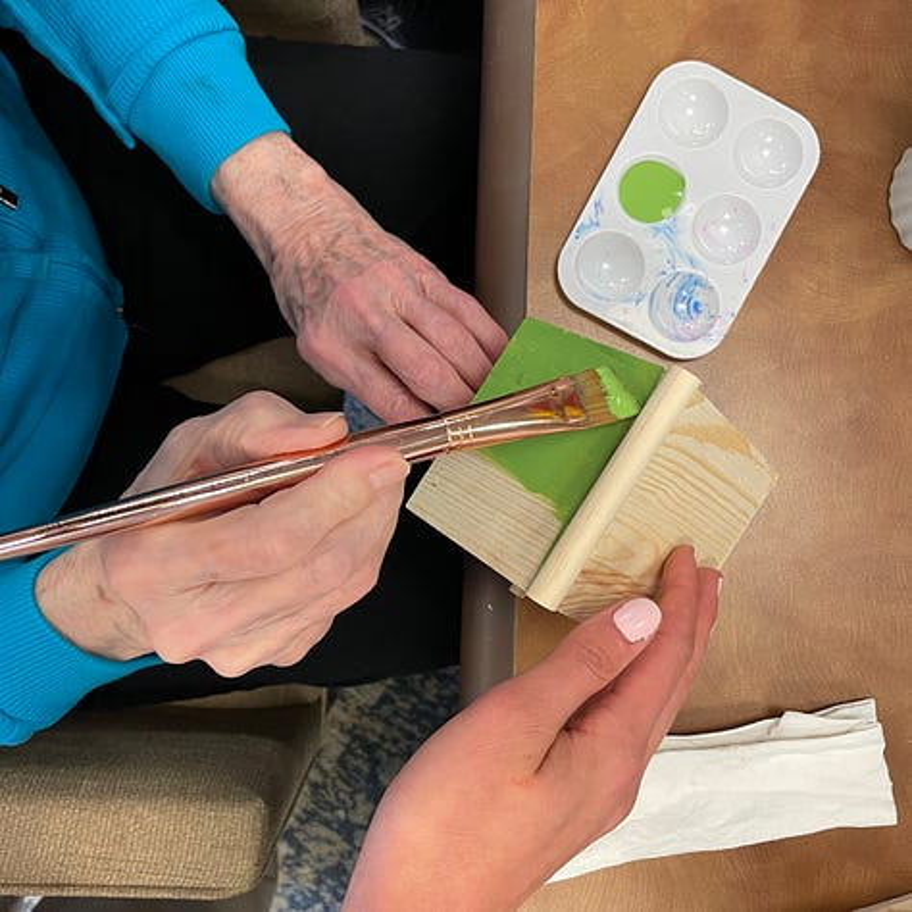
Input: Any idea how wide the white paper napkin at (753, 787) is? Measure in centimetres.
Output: About 5.3cm
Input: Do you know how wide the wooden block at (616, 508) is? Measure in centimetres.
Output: About 11.9cm
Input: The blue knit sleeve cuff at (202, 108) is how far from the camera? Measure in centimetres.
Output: About 70.5cm
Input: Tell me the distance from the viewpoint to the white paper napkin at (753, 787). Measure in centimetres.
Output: About 65.5cm
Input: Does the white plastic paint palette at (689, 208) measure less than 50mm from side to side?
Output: Nope
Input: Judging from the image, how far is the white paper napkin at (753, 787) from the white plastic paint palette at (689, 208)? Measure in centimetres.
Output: About 28.0cm
